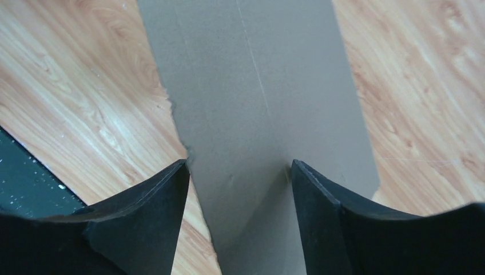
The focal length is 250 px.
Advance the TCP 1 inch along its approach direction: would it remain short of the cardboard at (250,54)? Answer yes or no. yes
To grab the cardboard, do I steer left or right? Measured against the claw, the cardboard lies right.
